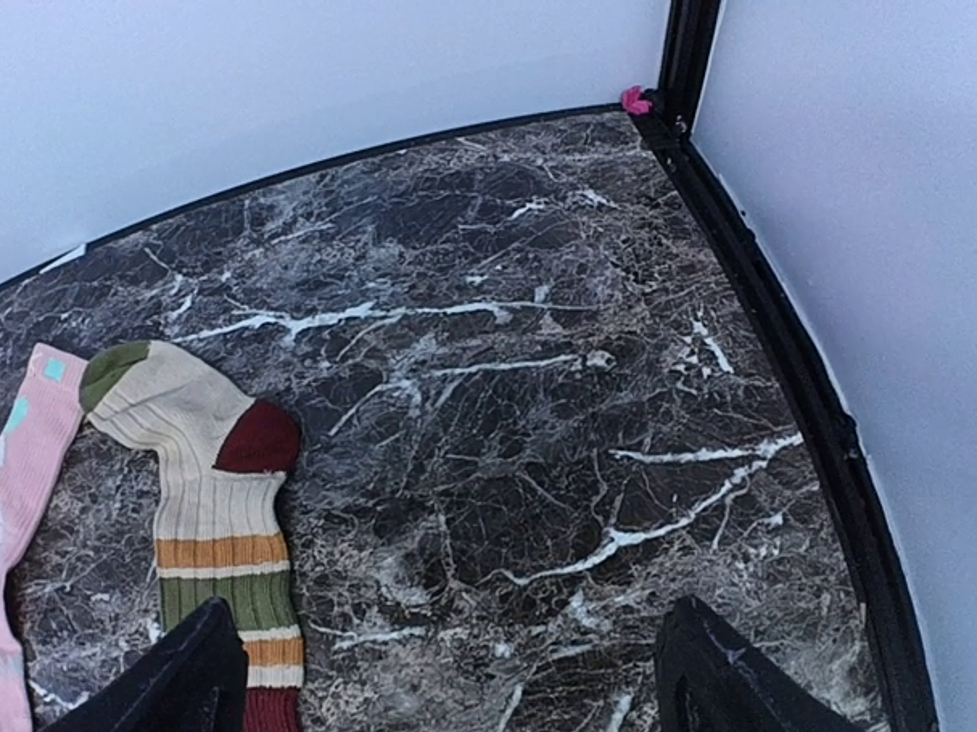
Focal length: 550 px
### Which of the pink sock at (5, 505) or the striped tan sock at (224, 443) could be slid right, as the camera sees it, without getting any closer to the other?
the striped tan sock

### An arrow drawn on the photo from the pink sock at (5, 505) to the striped tan sock at (224, 443) points which way horizontally, right or left?
right

